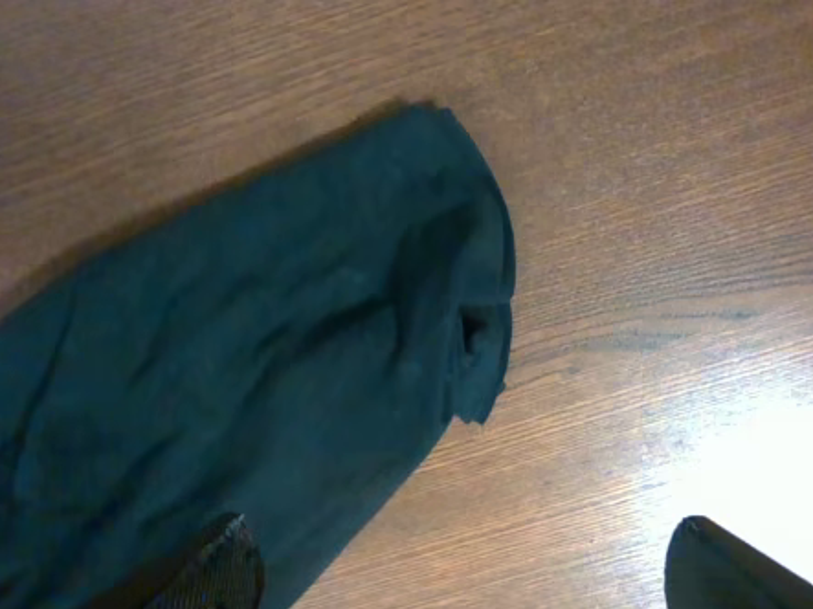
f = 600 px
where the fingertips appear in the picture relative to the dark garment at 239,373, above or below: below
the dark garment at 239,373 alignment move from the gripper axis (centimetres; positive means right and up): -11.8, -8.0
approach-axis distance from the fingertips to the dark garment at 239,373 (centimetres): 20.2
